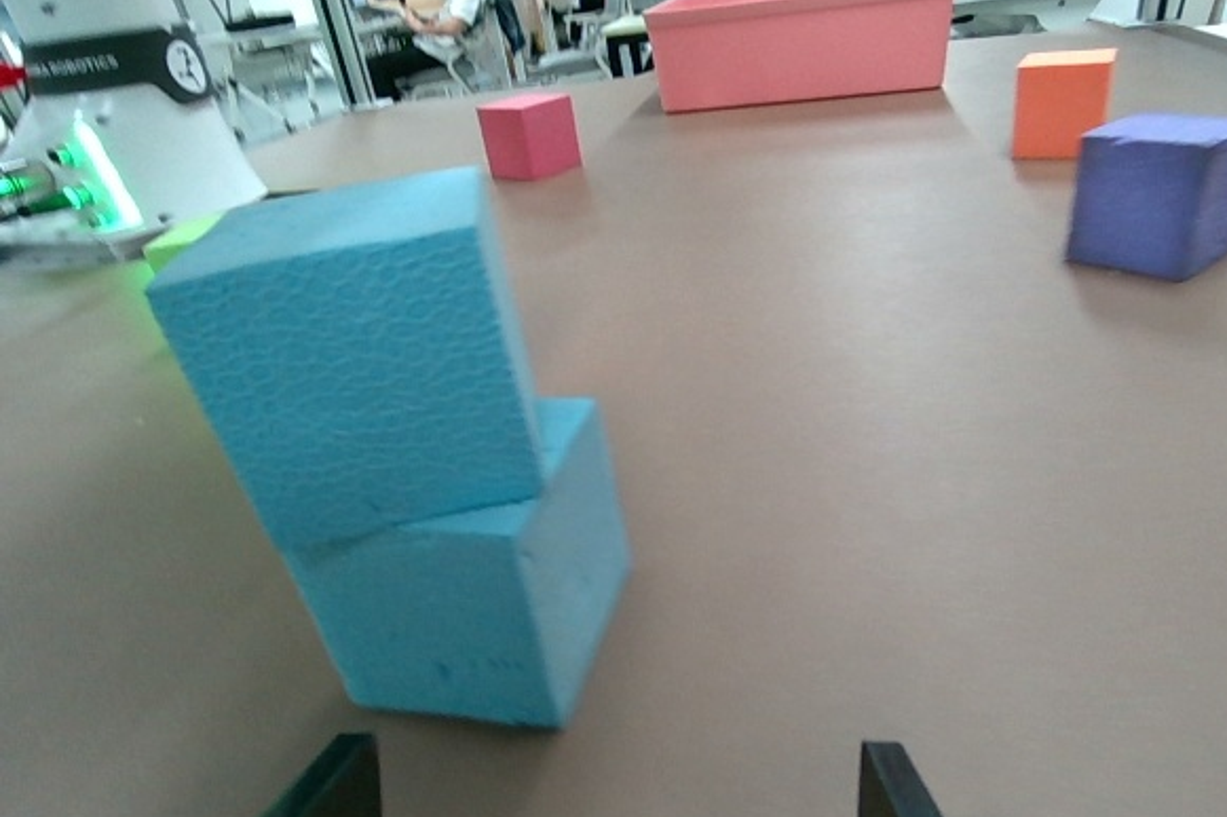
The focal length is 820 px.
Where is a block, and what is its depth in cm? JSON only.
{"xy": [1162, 186], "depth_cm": 36.4}
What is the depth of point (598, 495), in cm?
21.6
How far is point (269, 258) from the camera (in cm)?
14.2
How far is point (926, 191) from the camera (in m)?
0.547
